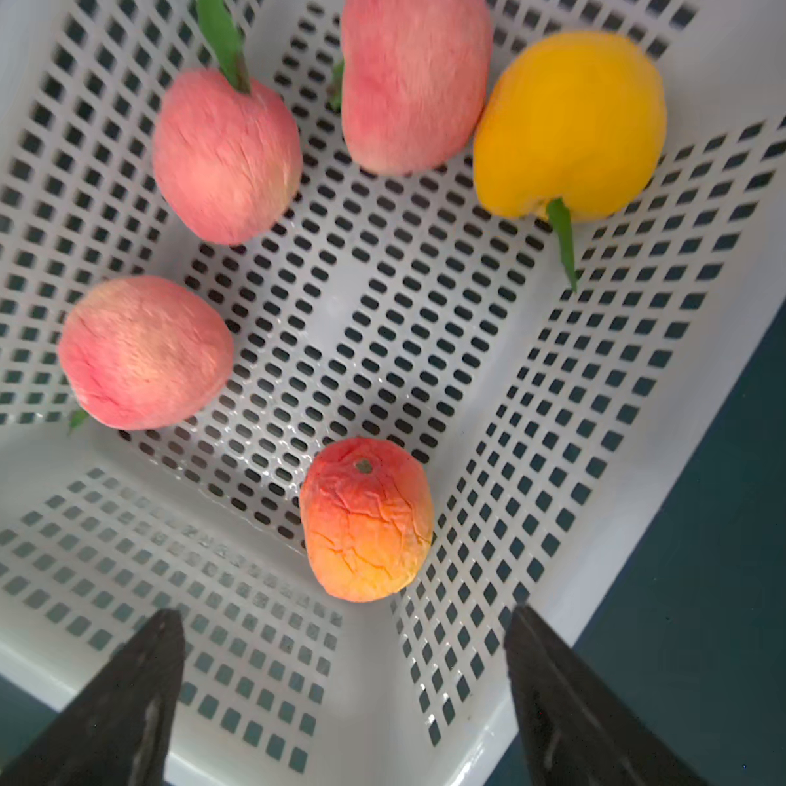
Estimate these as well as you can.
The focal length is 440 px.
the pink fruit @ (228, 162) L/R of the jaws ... left
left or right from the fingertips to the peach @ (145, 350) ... left
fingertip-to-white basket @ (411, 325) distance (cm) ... 18
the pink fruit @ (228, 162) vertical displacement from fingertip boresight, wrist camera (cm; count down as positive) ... -8
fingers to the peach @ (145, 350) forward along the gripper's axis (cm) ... 11
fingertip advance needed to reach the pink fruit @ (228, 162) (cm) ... 14
